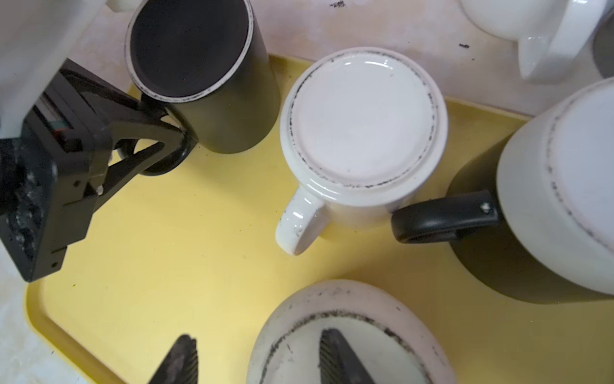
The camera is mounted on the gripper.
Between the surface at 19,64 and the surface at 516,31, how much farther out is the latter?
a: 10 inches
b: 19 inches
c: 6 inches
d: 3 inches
c
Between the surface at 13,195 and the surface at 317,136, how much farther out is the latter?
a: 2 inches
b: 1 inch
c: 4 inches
a
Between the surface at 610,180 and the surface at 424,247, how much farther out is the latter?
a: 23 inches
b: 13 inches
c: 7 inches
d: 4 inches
d
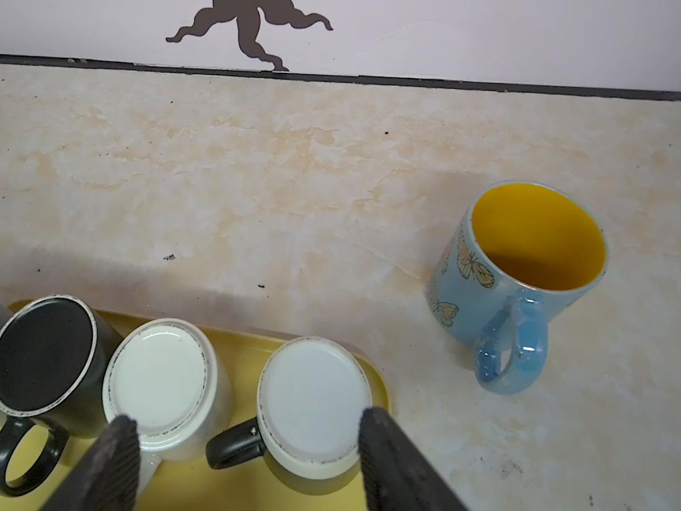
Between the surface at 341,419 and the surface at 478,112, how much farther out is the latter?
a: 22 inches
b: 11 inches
b
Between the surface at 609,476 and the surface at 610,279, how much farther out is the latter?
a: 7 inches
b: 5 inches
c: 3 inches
c
